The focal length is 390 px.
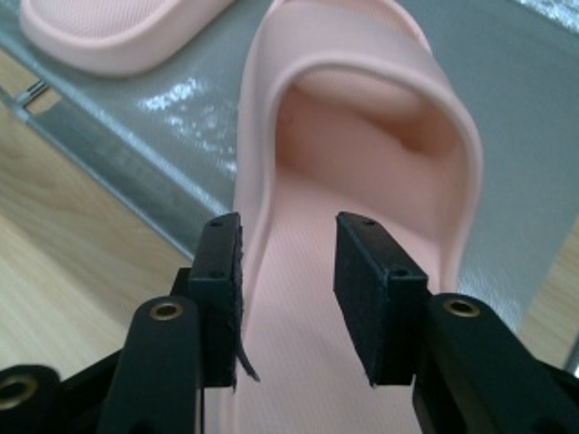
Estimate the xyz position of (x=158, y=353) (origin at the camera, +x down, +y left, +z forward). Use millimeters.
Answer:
(21, 20, 59)

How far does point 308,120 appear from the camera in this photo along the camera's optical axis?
0.203m

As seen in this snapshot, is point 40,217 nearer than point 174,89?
No

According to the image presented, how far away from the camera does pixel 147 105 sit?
0.206 m

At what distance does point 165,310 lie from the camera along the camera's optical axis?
0.071m

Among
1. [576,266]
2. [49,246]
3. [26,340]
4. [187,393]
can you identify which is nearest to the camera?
[187,393]

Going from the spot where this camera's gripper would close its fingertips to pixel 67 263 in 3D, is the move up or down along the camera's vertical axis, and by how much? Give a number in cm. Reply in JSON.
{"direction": "down", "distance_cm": 3.5}

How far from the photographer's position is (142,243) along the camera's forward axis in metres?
0.367

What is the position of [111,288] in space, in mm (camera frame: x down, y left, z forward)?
(66, 164, 348)

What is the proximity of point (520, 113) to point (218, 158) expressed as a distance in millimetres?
172

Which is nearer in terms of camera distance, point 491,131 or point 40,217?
point 491,131

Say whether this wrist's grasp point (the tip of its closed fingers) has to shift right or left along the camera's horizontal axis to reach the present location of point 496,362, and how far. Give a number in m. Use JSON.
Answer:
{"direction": "right", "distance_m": 0.032}

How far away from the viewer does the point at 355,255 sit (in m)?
0.091

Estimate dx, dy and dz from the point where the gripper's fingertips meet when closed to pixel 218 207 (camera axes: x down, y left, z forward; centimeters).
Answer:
(-1.3, 3.4, 7.4)

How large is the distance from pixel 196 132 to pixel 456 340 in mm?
169

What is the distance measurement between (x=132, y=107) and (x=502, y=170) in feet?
0.656

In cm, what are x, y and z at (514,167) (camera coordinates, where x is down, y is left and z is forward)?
(-2.7, -12.0, 22.0)

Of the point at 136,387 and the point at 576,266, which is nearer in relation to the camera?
the point at 136,387

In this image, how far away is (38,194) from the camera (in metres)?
0.372

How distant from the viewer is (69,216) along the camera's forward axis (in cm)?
36.8

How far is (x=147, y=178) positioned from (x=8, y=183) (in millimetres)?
141

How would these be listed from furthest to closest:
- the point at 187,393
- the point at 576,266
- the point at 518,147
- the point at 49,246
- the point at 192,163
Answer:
the point at 576,266, the point at 49,246, the point at 518,147, the point at 192,163, the point at 187,393

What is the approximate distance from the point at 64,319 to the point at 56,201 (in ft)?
0.385

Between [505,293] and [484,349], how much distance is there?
0.489ft

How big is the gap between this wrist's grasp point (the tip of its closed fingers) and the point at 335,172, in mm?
100

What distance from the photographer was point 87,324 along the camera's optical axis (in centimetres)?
33.4

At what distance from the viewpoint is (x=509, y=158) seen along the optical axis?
22.2 centimetres
